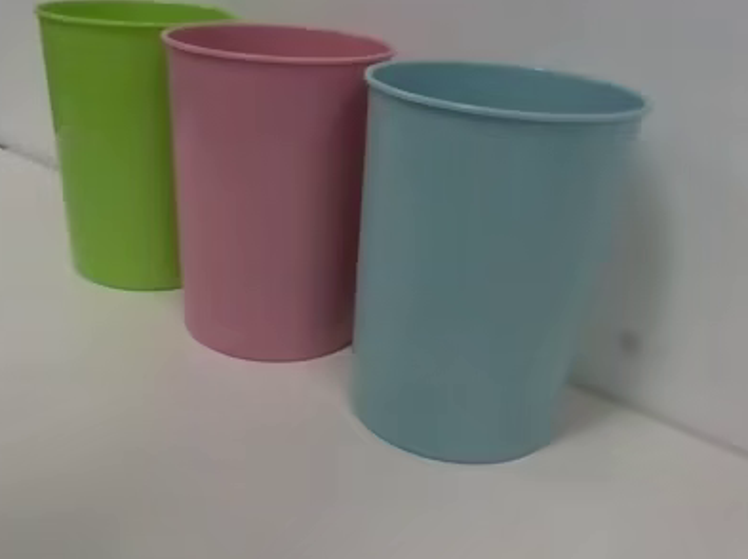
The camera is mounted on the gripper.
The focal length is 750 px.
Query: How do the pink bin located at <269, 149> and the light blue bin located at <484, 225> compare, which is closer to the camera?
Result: The light blue bin
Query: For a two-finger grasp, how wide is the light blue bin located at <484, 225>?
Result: 14.0 centimetres
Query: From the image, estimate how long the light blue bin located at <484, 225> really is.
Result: 26.3 centimetres
